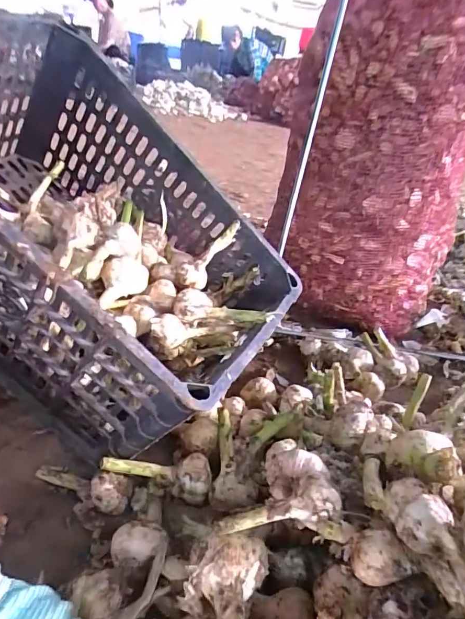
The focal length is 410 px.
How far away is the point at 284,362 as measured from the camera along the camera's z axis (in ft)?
2.443

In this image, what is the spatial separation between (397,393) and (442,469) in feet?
1.476

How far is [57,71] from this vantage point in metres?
0.558

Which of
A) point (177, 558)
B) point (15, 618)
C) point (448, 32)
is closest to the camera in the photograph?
point (15, 618)

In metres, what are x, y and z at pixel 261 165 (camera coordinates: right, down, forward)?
(0.139, -0.643, 2.003)

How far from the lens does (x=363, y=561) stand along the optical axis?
272 millimetres

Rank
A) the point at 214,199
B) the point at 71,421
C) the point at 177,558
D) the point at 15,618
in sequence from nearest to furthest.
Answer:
the point at 15,618 → the point at 177,558 → the point at 71,421 → the point at 214,199

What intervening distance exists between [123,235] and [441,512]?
0.430 meters

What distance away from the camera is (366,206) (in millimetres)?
753

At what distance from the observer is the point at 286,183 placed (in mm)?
839

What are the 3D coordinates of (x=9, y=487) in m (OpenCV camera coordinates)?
(-0.264, 0.214, 0.471)

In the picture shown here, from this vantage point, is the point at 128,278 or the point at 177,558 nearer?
the point at 177,558

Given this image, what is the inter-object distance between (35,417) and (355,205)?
24.72 inches

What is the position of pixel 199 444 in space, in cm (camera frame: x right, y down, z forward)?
(-4.2, 17.2, 49.9)

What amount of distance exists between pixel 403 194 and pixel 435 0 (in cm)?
25.5

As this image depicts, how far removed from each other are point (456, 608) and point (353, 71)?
73.6 cm

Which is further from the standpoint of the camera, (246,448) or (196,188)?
(196,188)

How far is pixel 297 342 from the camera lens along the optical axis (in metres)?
0.769

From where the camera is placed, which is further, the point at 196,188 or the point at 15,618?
the point at 196,188

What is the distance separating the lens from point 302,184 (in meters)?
0.799

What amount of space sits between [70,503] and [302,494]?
28.8 cm

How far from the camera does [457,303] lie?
38.00 inches

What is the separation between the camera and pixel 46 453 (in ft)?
1.682
